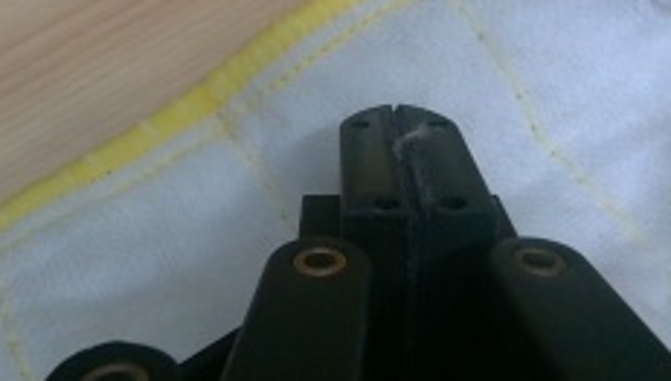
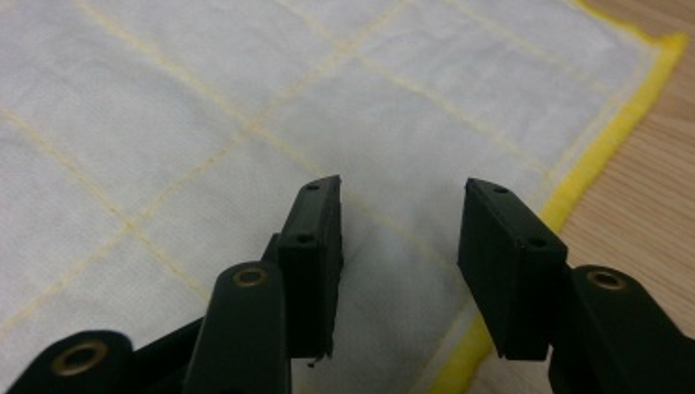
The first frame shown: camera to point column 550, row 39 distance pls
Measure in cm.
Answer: 11.8
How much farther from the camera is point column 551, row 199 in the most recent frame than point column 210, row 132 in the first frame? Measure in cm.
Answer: 2.2
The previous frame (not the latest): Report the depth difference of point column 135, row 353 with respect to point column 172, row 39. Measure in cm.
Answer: -6.0
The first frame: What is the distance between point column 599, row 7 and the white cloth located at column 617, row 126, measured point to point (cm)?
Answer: 2.5
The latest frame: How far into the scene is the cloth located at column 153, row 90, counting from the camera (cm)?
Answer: 13.5
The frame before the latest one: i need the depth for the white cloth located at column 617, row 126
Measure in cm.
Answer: 11.6
